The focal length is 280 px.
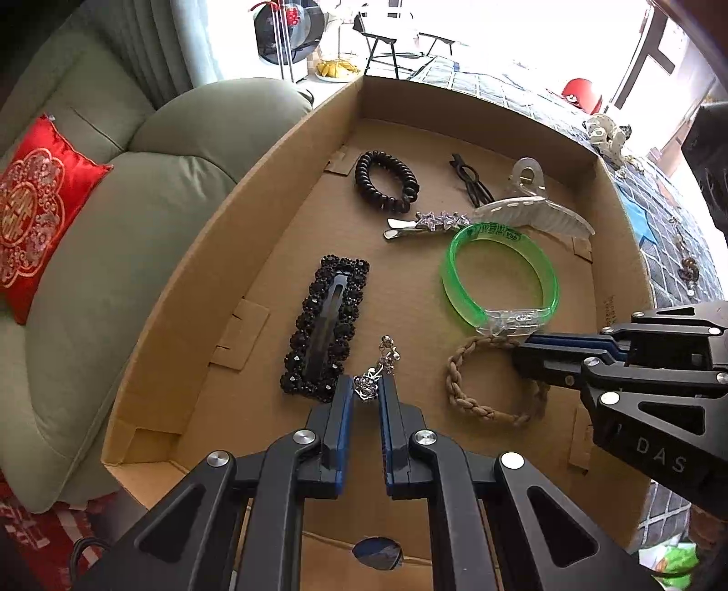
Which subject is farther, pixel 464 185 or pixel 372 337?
pixel 464 185

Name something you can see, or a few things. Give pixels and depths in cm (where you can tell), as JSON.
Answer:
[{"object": "tan braided bracelet", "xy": [482, 405]}, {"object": "black coil hair tie", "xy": [385, 182]}, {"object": "silver star clip", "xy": [427, 222], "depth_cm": 16.5}, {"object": "green plastic bangle", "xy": [500, 277]}, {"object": "shallow cardboard box", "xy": [227, 254], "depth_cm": 12.5}, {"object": "black beaded hair clip", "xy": [325, 331], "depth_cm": 13.5}]

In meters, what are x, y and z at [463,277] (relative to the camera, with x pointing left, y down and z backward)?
(-0.057, -0.020, -0.160)

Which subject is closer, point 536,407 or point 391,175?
point 536,407

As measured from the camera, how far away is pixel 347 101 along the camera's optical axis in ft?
0.61

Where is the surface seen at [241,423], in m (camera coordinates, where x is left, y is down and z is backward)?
(0.062, 0.056, -0.121)

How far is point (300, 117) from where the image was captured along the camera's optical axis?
38.0cm

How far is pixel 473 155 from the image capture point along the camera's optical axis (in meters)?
0.21

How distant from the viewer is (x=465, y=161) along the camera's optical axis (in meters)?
0.21

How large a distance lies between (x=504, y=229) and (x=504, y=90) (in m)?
0.38

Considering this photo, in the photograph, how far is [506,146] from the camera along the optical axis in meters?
0.21

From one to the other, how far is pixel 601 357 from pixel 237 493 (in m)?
0.14

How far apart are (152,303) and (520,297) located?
415 mm

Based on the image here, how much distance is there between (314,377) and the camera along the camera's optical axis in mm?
126

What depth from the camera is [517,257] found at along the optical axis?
0.17 meters

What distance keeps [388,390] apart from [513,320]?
0.08m

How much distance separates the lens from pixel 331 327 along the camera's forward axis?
0.447 ft
